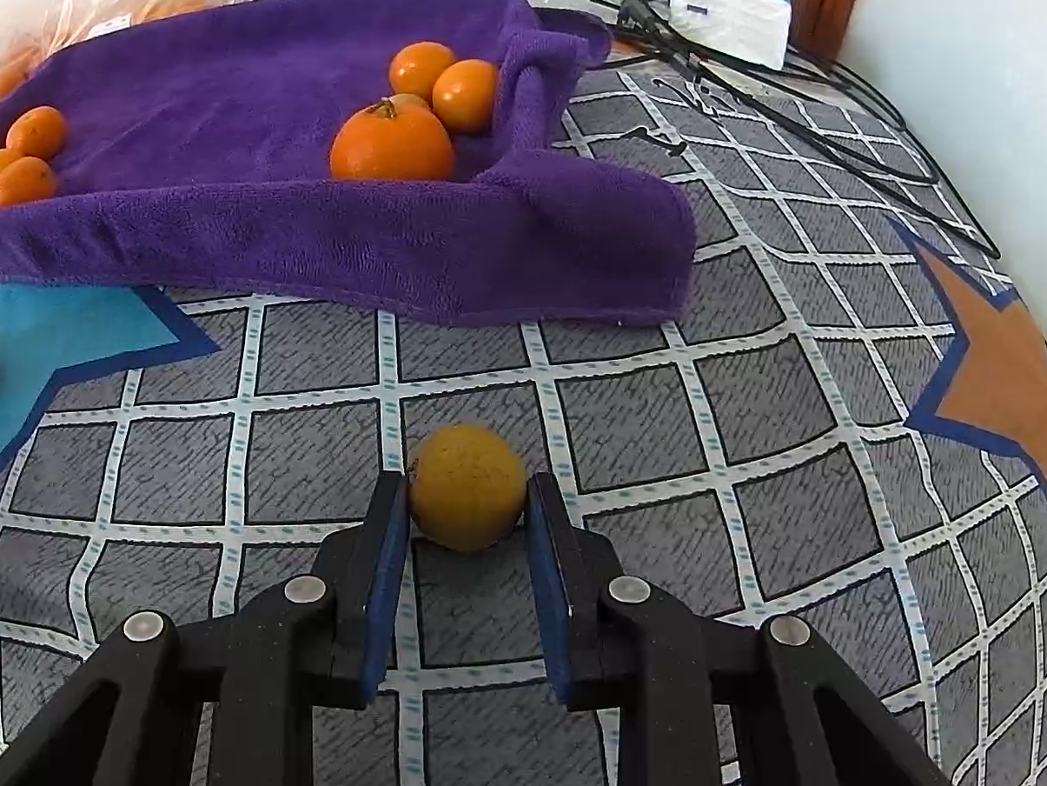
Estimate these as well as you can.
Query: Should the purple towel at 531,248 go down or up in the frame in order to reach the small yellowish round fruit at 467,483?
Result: Down.
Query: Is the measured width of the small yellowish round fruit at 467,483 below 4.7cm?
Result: Yes.
